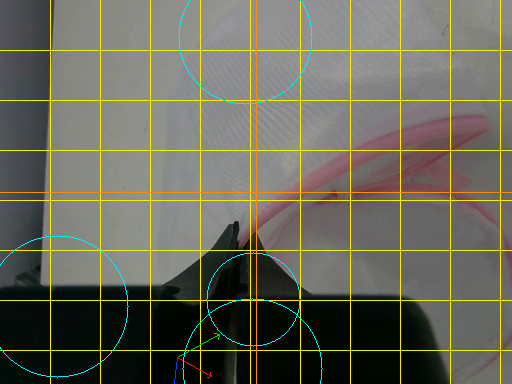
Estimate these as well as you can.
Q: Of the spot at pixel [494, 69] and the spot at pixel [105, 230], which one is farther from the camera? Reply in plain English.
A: The spot at pixel [105, 230], it's more distant.
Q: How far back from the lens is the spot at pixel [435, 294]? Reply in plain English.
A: About 190 millimeters.
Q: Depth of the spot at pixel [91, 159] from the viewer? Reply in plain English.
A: I'd estimate 300 millimeters.
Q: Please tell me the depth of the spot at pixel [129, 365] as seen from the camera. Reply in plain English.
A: 29 millimeters from the camera.
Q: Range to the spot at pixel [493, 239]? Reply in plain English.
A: The depth is 174 millimeters.
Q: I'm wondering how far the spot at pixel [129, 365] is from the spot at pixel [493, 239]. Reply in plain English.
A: Roughly 206 millimeters.
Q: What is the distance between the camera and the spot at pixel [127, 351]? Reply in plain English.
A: About 30 millimeters.
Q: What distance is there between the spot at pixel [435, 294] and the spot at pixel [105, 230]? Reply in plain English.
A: It's about 291 millimeters.
